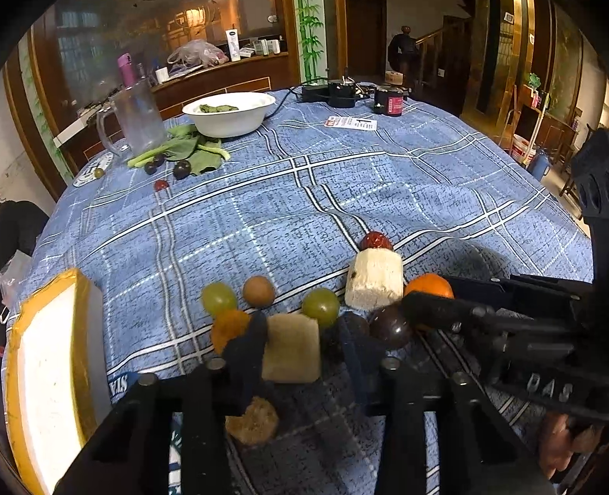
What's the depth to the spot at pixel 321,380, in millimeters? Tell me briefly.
Roughly 124 mm from the viewpoint.

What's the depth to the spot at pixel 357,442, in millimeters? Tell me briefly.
Roughly 98 mm from the viewpoint.

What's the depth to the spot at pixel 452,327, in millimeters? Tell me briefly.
Roughly 94 mm from the viewpoint.

